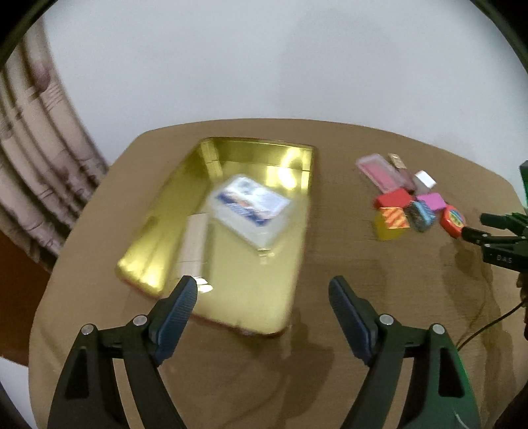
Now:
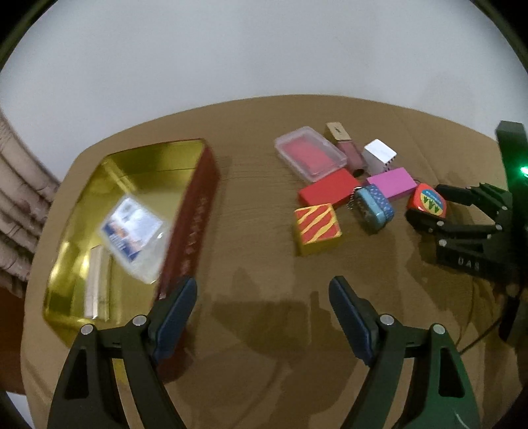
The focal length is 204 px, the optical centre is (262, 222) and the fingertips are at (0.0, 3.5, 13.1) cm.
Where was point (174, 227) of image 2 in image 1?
[307, 205]
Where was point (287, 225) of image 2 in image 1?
[368, 219]
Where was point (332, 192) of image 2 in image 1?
[397, 201]
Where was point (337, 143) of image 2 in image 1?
[397, 169]
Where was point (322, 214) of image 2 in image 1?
[397, 213]
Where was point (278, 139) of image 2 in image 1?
[359, 159]
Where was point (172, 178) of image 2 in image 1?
[271, 171]
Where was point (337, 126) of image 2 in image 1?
[396, 157]
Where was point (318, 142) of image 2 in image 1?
[385, 166]
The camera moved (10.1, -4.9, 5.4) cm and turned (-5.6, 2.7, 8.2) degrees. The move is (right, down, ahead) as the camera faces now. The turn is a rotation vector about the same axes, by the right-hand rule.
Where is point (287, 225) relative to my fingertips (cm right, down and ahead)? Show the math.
Match in image 1: (368, 219)
Lens distortion: too large to triangulate
Depth by eye ≈ 19.5 cm
Right of the camera = (x − centre x) × depth ÷ focal length = (287 − 262) × 19.5 ÷ 204 = 2.4 cm
Down from the camera = (y − centre y) × depth ÷ focal length = (225 − 222) × 19.5 ÷ 204 = 0.3 cm
Offset = (right, down, depth) − fingertips = (2.4, 0.3, 19.5) − (0.0, 3.5, 13.1) = (2.4, -3.2, 6.4) cm
Between the fingers? no
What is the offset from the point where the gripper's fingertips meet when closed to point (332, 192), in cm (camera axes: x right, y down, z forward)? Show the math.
Match in image 1: (397, 201)
Lens distortion: too large to triangulate
Depth by eye ≈ 18.4 cm
Right of the camera ≈ 6.6 cm
Down from the camera ≈ -2.9 cm
Offset = (right, down, depth) − fingertips = (6.6, -2.9, 18.4) − (0.0, 3.5, 13.1) = (6.6, -6.4, 5.3) cm
Between the fingers? no
